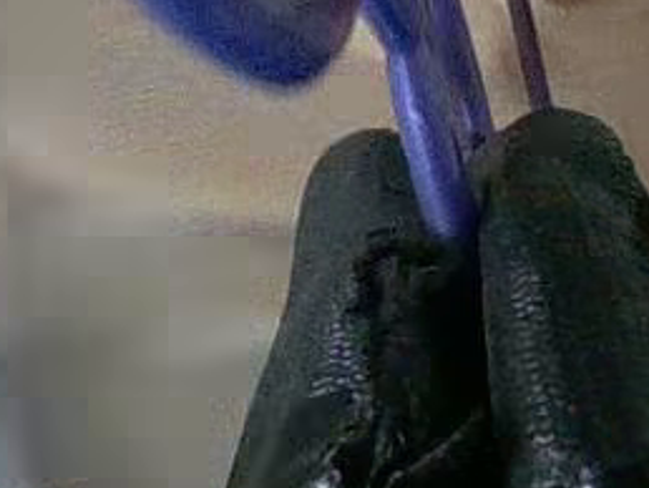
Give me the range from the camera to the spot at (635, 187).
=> 0.077 meters
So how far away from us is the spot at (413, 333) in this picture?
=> 0.068 meters
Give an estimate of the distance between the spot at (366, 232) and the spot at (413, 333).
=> 0.009 meters
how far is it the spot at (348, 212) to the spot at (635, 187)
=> 0.022 meters
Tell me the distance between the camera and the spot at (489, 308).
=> 0.070 meters
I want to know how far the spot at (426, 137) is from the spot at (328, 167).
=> 0.010 meters
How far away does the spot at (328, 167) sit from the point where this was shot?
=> 0.087 meters
